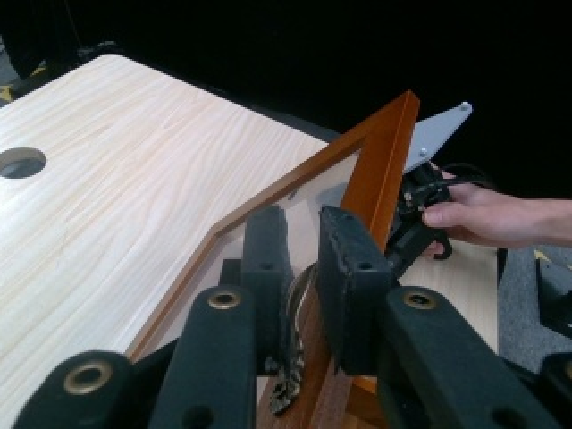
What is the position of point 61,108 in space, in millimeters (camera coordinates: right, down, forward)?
(-275, -131, 458)

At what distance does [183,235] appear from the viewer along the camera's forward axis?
15.03 inches

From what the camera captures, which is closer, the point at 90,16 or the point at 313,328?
the point at 313,328

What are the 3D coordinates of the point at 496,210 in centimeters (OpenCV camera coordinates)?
(19.2, -0.4, 36.6)

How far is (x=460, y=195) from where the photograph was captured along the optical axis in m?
0.38

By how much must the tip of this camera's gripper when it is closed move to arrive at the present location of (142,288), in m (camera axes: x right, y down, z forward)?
(-0.129, 0.057, 0.218)

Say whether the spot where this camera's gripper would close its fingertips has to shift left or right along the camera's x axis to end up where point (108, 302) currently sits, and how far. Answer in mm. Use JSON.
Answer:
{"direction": "left", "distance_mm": 152}

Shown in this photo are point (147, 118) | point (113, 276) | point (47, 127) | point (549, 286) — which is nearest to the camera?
point (113, 276)

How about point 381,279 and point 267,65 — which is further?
point 267,65

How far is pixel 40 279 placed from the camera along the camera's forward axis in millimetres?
312

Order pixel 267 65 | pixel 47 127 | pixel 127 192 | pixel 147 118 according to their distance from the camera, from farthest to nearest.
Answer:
1. pixel 267 65
2. pixel 147 118
3. pixel 47 127
4. pixel 127 192

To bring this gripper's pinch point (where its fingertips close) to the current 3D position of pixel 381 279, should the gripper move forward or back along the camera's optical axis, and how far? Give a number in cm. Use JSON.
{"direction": "back", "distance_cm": 3.7}

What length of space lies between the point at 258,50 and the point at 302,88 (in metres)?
0.15

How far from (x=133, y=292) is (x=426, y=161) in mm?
272

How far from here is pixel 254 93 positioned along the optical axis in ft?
3.50

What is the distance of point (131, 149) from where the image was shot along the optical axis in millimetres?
443

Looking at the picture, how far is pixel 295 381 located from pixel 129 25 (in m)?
1.34

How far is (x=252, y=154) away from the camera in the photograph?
0.49m

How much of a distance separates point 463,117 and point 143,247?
30.3cm

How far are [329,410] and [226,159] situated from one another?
1.352 feet

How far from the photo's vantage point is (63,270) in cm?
32.3

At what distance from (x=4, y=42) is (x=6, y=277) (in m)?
1.41

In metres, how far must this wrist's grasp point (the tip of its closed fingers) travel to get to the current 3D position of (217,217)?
0.30

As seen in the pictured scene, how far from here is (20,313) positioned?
0.953ft

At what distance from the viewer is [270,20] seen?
3.015 ft

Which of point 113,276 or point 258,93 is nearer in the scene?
point 113,276

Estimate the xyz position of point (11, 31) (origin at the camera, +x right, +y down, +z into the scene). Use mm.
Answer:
(-950, -635, 1277)
